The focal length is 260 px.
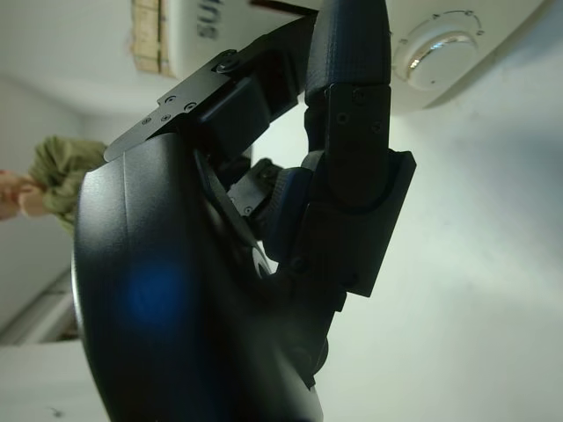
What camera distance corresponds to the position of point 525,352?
0.116 meters

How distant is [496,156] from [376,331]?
0.156 m

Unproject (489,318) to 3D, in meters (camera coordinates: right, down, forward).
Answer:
(0.110, 0.059, 0.132)

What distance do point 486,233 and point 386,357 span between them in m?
0.127

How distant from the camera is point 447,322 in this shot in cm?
15.5

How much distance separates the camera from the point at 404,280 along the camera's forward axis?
0.611 feet

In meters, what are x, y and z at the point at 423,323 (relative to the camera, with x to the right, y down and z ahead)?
(0.097, 0.079, 0.171)

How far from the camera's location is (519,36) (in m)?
0.116

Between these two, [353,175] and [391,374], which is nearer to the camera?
[353,175]

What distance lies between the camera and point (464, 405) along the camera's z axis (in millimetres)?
144

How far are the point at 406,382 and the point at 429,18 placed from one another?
0.219m

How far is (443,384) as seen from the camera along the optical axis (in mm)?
157

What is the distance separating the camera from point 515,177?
121 mm

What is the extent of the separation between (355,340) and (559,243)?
176 millimetres

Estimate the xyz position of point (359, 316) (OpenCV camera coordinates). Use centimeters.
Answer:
(7.5, 10.0, 23.3)

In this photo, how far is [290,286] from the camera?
0.192ft

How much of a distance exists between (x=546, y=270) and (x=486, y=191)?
4.4cm

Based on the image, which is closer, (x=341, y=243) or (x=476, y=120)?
(x=341, y=243)

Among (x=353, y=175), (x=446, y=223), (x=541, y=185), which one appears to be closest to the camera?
(x=353, y=175)

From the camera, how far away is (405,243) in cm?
18.4

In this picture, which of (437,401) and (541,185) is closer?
(541,185)

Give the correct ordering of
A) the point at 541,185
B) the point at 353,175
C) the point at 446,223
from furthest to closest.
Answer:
the point at 446,223
the point at 541,185
the point at 353,175

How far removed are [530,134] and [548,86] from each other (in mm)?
20
